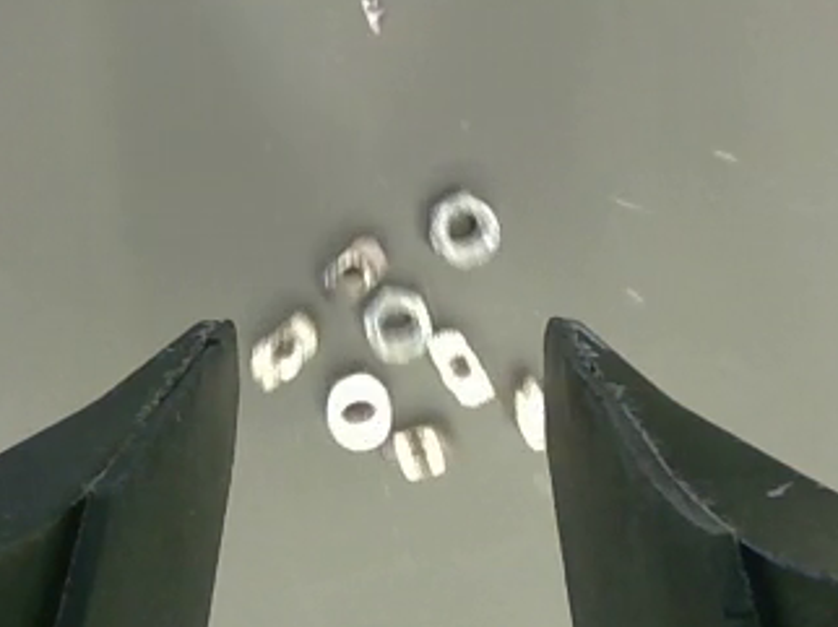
If pixels are streamed from the bottom row upward, does the round nut at (461, 219) arrive before the hex nut at (290, 344)?
No

Does a push to the right in the image carry the round nut at (461, 219) toward or away from the hex nut at (290, 344)?
Away from

If you stood in front of the camera looking at it, would the hex nut at (290, 344) be on your left?
No

